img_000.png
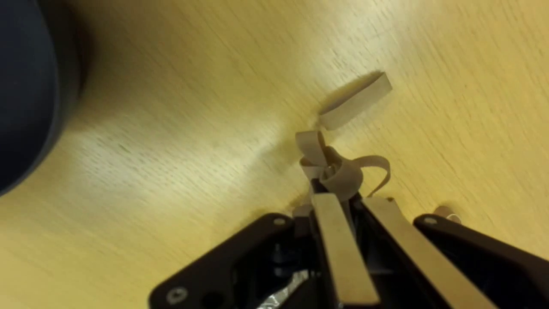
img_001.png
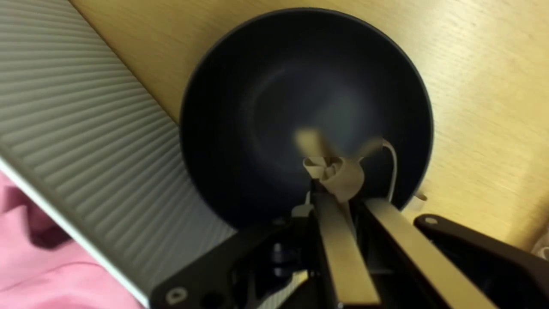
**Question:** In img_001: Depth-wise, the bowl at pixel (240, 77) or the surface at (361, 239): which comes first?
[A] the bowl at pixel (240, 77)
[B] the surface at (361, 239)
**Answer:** B

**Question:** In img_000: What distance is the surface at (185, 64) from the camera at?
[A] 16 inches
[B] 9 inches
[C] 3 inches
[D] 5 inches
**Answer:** B

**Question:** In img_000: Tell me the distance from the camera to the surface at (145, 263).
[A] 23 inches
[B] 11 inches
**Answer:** B

